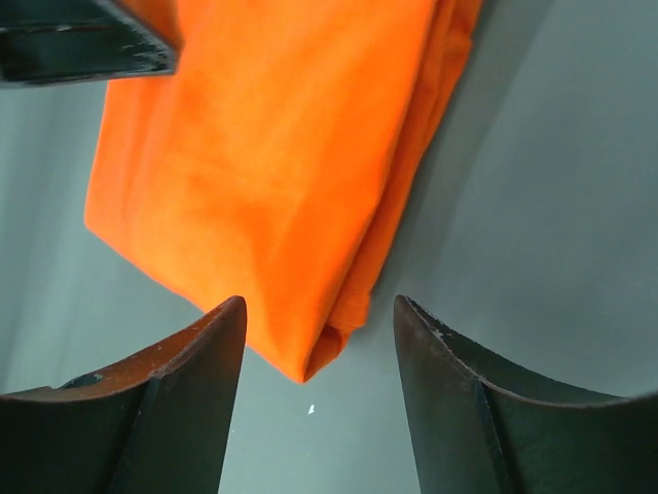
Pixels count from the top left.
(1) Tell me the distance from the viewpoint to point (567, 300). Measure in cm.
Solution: 15.9
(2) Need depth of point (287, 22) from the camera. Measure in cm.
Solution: 17.5
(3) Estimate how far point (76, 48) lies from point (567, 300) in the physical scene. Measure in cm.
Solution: 25.2
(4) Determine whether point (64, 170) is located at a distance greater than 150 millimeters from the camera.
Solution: Yep
